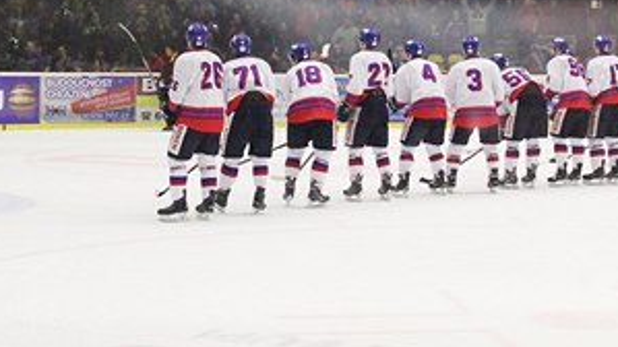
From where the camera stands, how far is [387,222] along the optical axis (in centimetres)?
986

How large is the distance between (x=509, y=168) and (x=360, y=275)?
17.6 ft

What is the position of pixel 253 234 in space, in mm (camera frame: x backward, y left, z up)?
(-9055, 349, -380)

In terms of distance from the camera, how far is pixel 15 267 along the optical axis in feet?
24.5

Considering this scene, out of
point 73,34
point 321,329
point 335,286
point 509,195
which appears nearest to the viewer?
point 321,329

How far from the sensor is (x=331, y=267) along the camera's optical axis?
7663 mm

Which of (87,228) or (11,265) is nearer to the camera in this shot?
(11,265)

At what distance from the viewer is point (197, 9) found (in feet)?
62.0

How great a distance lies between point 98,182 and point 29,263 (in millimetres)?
4637

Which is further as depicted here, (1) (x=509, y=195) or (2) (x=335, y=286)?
(1) (x=509, y=195)

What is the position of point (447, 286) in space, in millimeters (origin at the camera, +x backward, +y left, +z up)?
(-7053, -670, -544)

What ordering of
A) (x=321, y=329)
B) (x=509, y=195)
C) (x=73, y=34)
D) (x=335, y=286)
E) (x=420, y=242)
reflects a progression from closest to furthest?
(x=321, y=329)
(x=335, y=286)
(x=420, y=242)
(x=509, y=195)
(x=73, y=34)

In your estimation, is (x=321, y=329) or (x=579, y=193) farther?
(x=579, y=193)

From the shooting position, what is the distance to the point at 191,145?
9.55m

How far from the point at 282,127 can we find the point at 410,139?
7906mm

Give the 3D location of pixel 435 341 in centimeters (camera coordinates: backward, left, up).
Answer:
(-564, -49, -65)

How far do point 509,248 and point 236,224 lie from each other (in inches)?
78.3

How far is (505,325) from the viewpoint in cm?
601

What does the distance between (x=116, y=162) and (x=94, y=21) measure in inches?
155

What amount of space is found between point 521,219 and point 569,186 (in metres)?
2.77

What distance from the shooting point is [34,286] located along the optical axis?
6.88m

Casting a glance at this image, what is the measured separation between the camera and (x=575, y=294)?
683 centimetres
